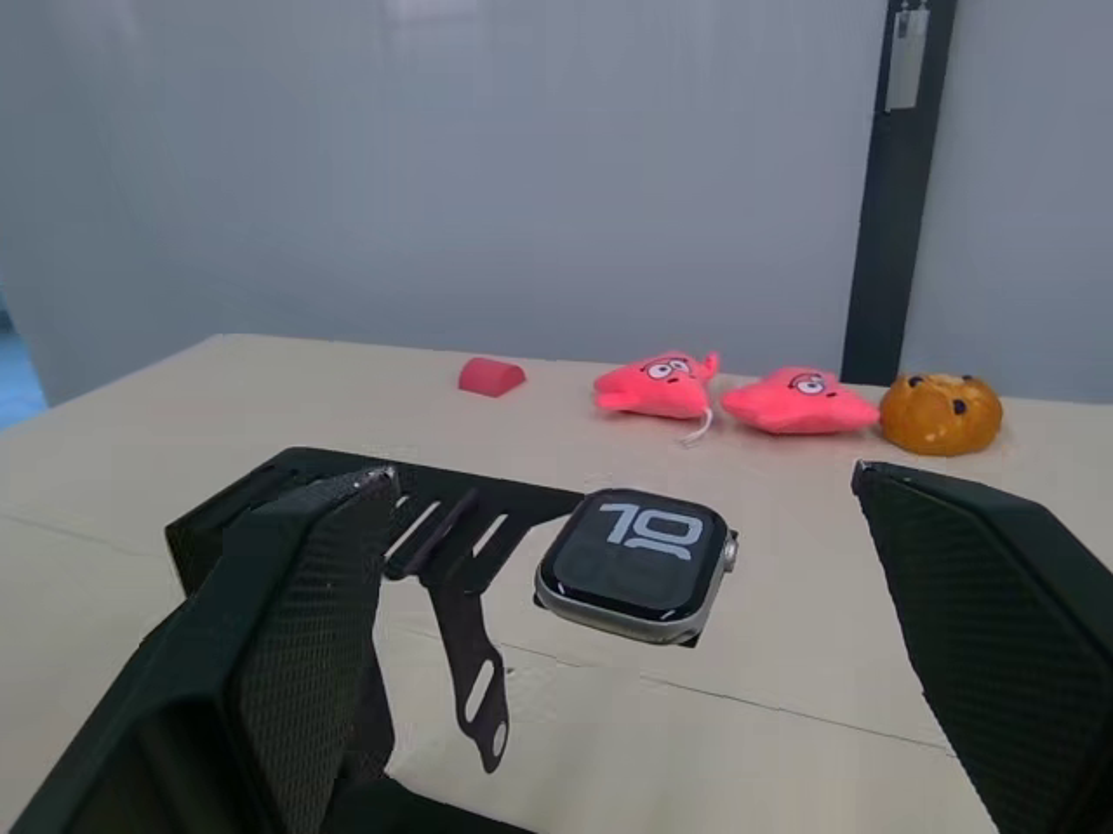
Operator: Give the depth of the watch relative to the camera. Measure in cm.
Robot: Approximately 13.9 centimeters.
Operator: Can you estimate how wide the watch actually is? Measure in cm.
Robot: Approximately 3.5 centimeters.
